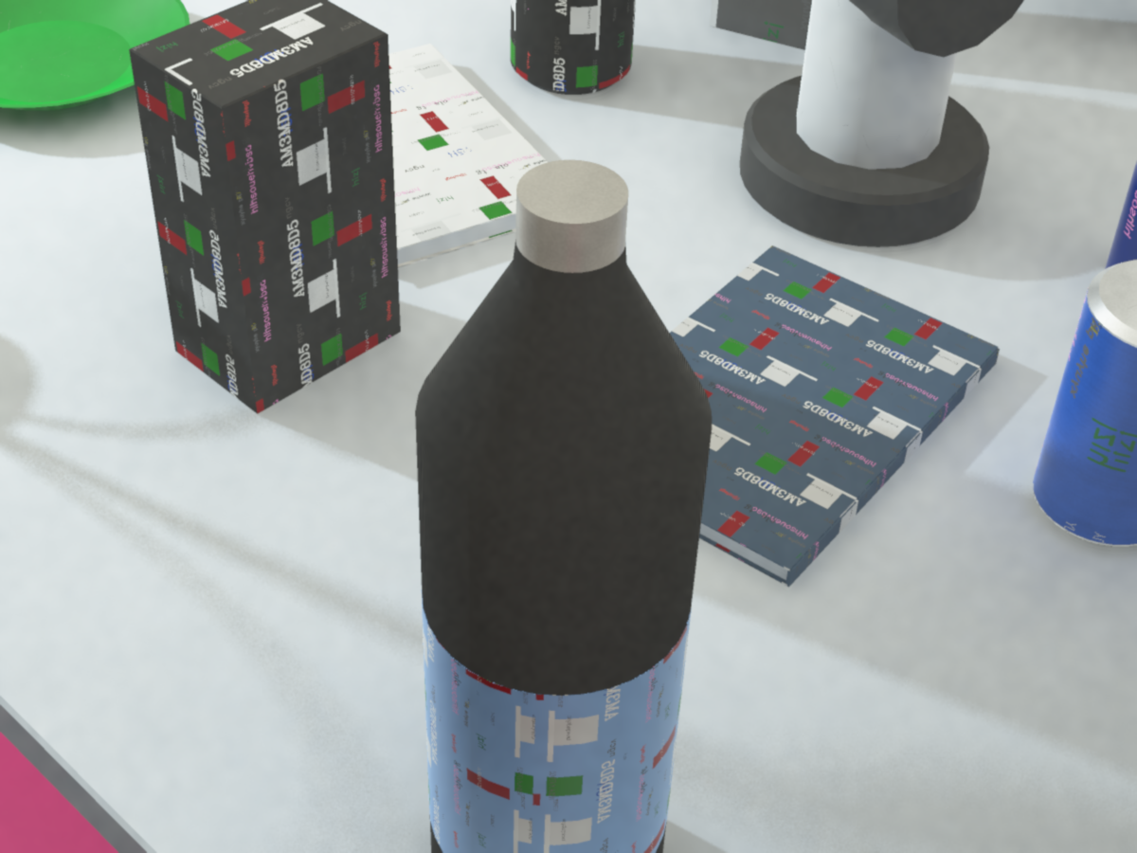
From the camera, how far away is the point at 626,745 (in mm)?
566

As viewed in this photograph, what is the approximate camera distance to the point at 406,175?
99.7 centimetres

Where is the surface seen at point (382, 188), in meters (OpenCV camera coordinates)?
(-0.090, -0.115, 0.846)

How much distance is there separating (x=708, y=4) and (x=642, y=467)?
29.90 inches

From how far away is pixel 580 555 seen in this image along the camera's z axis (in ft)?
1.633

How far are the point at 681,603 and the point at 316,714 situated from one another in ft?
0.780

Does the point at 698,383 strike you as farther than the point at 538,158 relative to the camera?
No

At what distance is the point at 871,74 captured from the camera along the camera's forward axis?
0.940 metres

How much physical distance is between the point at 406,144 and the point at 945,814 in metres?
0.515

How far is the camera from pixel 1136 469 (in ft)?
2.542

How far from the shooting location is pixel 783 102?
3.371ft

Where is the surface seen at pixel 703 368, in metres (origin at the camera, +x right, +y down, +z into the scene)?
(0.068, -0.029, 0.882)

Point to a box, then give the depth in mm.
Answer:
(272, 190), 792 mm

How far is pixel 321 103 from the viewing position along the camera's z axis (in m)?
0.787

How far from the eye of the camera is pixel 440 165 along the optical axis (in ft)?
3.301

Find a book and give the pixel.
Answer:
[813, 403]

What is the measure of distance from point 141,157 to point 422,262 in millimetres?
195

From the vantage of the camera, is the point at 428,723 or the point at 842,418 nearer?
the point at 428,723

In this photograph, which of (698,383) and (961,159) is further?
(961,159)
